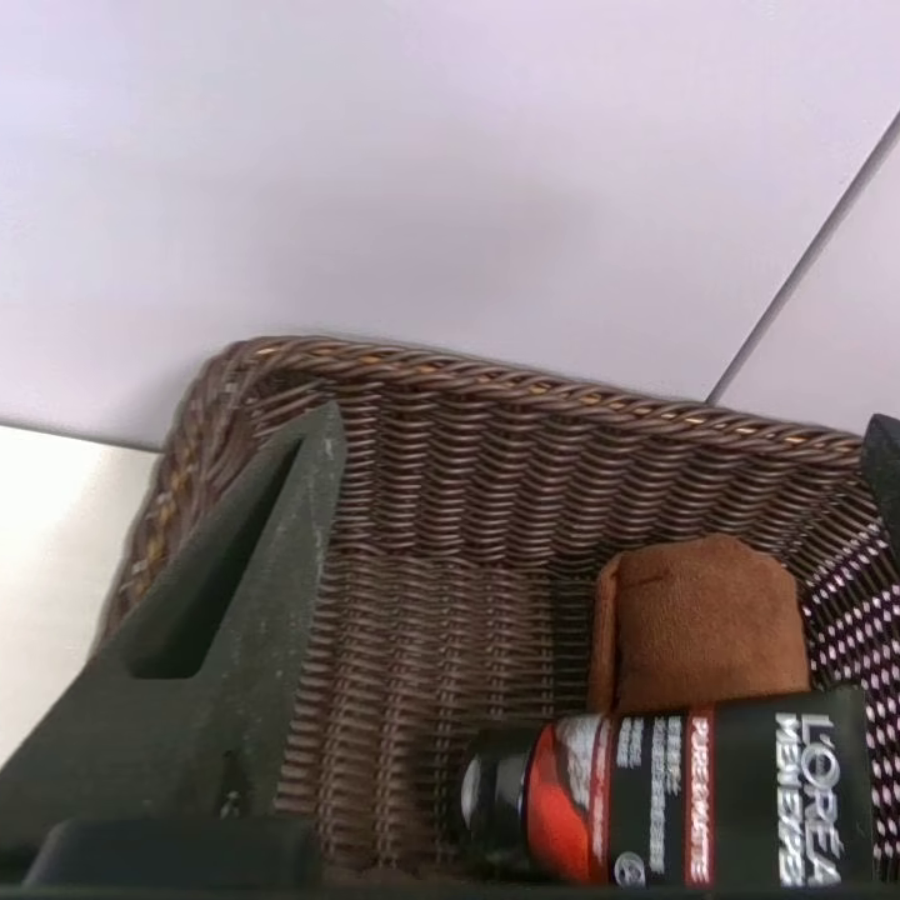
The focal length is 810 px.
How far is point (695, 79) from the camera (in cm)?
20.2
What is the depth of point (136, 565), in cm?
22.5
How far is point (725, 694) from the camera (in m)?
0.278
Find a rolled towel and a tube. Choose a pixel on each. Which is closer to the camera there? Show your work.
Rolled towel: pixel (703, 619), depth ≈ 29.3 cm
Tube: pixel (673, 800), depth ≈ 24.4 cm
Depths: 24.4 < 29.3
Closer: tube
